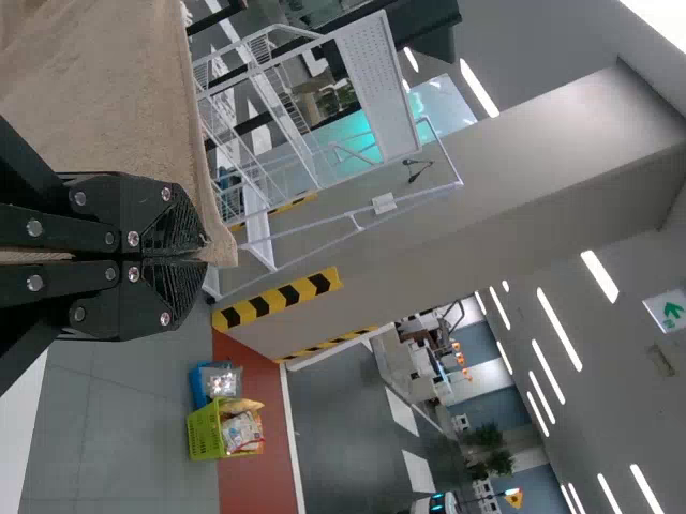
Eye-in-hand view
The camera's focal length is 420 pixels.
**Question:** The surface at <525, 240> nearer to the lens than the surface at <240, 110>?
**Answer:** Yes

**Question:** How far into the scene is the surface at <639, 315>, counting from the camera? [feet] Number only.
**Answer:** 11.0

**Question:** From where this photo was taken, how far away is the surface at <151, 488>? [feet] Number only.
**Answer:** 5.3

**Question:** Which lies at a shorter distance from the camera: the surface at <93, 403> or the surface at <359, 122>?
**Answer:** surface at <93, 403>

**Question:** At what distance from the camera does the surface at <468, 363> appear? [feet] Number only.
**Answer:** 37.7

